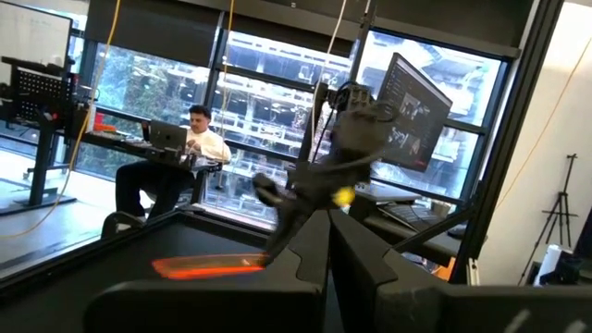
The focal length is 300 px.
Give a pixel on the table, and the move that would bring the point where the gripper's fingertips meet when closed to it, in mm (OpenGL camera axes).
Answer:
[138,149], offset (-1045, 149, -1809)

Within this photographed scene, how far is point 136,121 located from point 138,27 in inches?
35.96

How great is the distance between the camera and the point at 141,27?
9.469 ft

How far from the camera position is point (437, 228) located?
751mm

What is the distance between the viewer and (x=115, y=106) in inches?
119.58

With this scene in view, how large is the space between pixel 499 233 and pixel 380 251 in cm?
396.1

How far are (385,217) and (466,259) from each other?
0.394m

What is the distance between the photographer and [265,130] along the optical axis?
3.083 m

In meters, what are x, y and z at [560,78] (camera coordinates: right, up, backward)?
(2.646, 0.927, -3.000)

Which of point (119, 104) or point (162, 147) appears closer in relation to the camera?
point (162, 147)

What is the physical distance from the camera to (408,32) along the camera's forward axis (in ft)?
9.391

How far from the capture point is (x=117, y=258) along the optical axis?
20.42 inches

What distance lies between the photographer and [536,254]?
3.249m

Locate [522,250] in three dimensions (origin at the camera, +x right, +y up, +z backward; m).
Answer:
(2.469, -0.891, -3.273)

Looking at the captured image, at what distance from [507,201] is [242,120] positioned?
9.773 ft

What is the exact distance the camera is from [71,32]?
2.645m

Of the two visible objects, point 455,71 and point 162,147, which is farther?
point 455,71

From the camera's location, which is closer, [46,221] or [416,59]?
[46,221]
